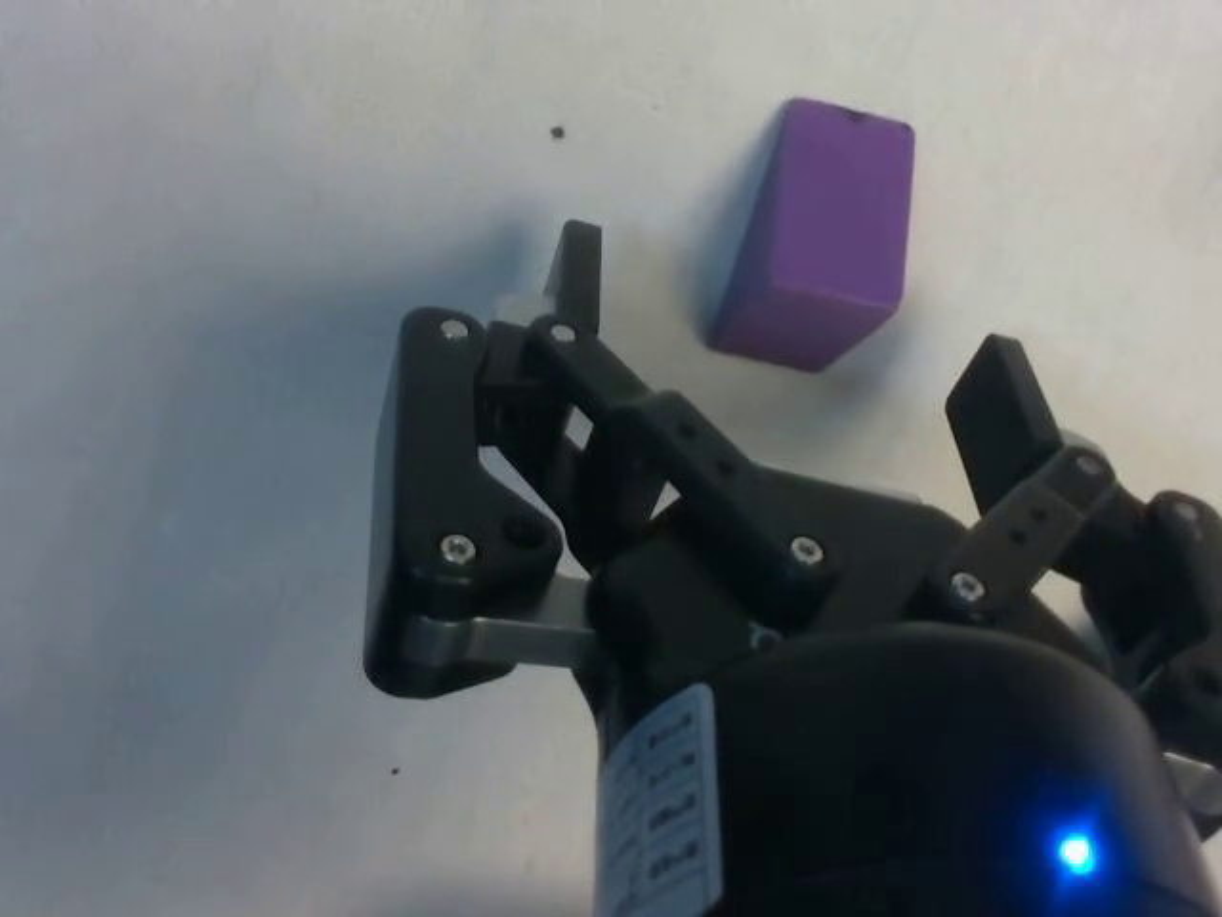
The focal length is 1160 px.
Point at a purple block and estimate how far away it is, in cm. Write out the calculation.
Location: (816, 281)
Opposite edges: (790, 364), (872, 116)
Apparent span = sqrt((872 - 790)**2 + (364 - 116)**2) = 261 px
Physical span ~ 5.6 cm
Distance = focal length * physical span / apparent span = 1160 * 5.6 / 261 = 24.9 cm
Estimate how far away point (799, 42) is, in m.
0.233
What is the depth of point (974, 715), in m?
0.110
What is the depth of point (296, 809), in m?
0.333
